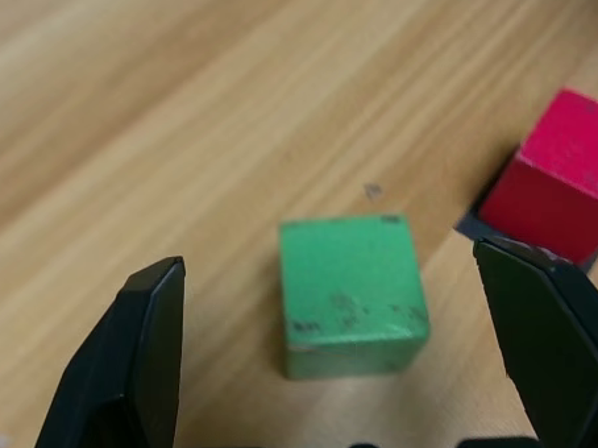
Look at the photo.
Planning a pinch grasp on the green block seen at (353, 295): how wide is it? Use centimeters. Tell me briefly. The green block seen at (353, 295): about 3.9 centimeters.
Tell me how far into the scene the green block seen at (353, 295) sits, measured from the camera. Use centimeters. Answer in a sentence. It's 14.5 centimeters away.
